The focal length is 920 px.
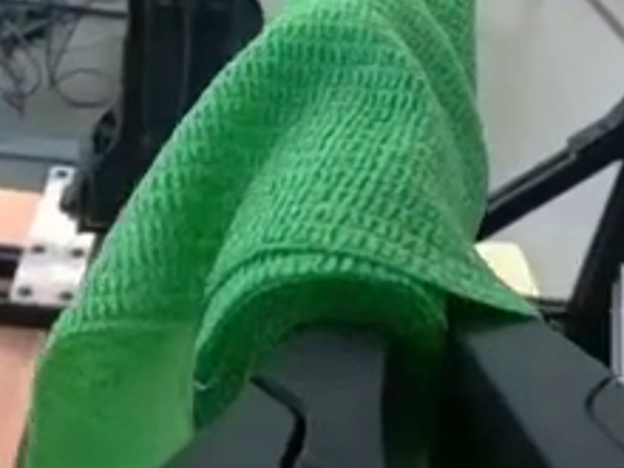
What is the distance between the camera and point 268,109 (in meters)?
0.114

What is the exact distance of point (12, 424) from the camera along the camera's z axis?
2.046ft

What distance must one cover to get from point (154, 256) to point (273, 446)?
0.057m

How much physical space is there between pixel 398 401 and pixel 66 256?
0.679 m

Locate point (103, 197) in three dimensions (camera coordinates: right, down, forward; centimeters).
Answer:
(-14.0, -2.6, 61.8)

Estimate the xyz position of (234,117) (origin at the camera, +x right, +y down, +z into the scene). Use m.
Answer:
(-0.010, -0.015, 0.115)

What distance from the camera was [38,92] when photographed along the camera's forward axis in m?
2.541

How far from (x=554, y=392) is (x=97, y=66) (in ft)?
9.154

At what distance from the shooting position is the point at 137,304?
0.118m

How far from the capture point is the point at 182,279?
11.7cm

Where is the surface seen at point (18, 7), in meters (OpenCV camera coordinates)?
(-0.836, -0.646, 2.561)

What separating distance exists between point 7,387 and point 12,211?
0.664 ft

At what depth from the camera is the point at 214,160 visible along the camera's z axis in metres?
0.115

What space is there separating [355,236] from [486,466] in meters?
0.025

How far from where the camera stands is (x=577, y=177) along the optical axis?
65.5 cm

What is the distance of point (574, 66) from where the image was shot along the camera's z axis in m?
3.405

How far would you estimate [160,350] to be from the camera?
0.388 ft
